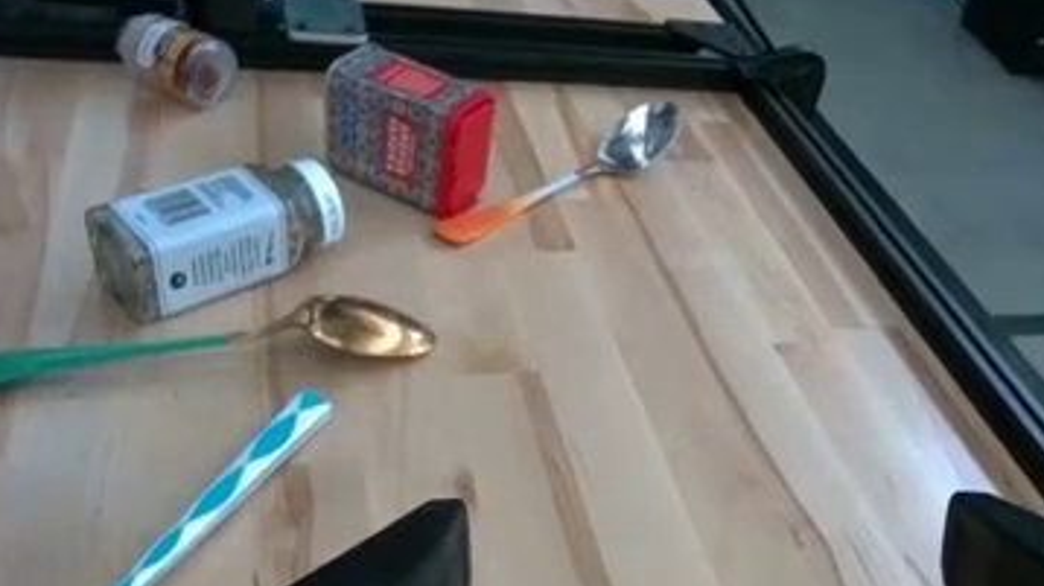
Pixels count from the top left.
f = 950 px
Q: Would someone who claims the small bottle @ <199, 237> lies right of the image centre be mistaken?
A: Yes
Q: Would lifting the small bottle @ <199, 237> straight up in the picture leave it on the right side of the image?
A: No
